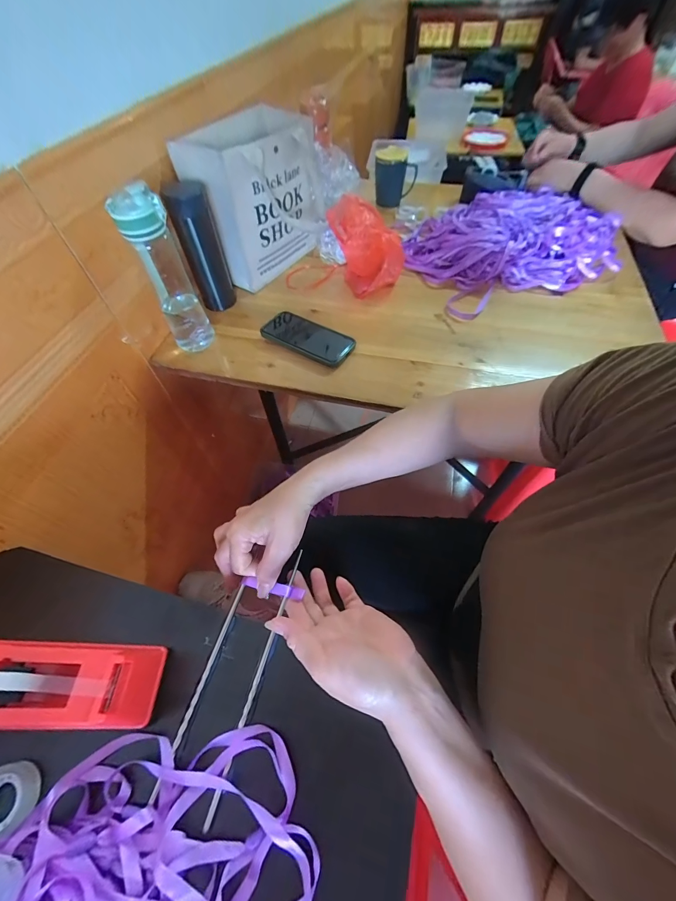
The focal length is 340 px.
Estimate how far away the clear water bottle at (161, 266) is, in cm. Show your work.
Opposite edges: (123, 187), (208, 346)
True span ~ 28.4 cm
Span in pixels = sqrt((208 - 123)**2 + (346 - 187)**2) = 180 px
Distance = focal length * true span / span in pixels = 340 * 28.4 / 180 = 53.6 cm
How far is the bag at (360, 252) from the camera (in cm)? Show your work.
Opposite edges: (349, 194), (379, 291)
True span ~ 19.6 cm
Span in pixels = sqrt((379 - 349)**2 + (291 - 194)**2) = 102 px
Distance = focal length * true span / span in pixels = 340 * 19.6 / 102 = 65.3 cm
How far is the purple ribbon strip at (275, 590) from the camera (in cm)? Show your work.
Opposite edges: (241, 581), (304, 595)
True span ~ 6.7 cm
Span in pixels = sqrt((304 - 241)**2 + (595 - 581)**2) = 65 px
Distance = focal length * true span / span in pixels = 340 * 6.7 / 65 = 35.0 cm
